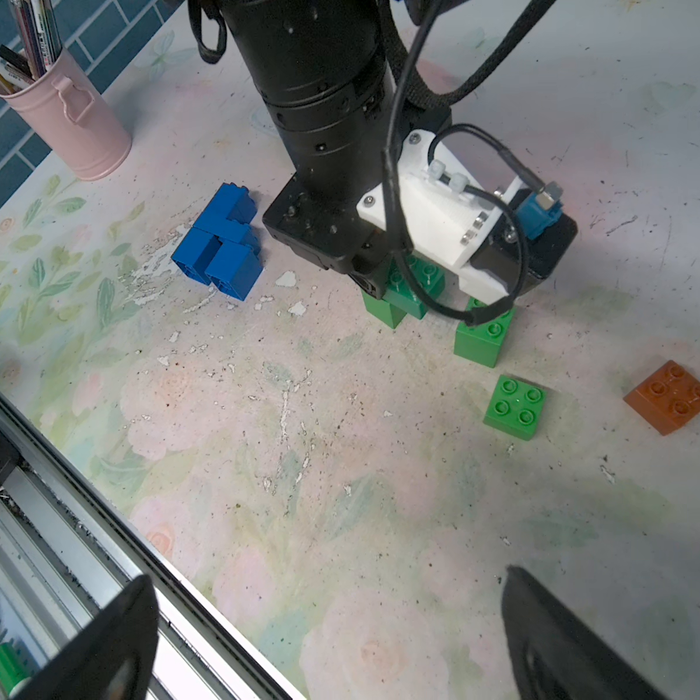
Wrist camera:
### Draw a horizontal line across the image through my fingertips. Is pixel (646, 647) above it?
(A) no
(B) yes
(A) no

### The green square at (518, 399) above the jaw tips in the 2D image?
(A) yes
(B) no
(A) yes

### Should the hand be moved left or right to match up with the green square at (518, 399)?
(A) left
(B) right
(B) right

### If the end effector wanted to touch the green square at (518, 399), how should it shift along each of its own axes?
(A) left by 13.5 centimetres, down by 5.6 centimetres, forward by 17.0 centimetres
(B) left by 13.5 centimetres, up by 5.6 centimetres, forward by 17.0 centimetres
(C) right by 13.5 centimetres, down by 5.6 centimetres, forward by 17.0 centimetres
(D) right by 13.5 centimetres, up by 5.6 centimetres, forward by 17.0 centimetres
(C) right by 13.5 centimetres, down by 5.6 centimetres, forward by 17.0 centimetres

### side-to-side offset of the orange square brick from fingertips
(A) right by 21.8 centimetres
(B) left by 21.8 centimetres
(A) right by 21.8 centimetres

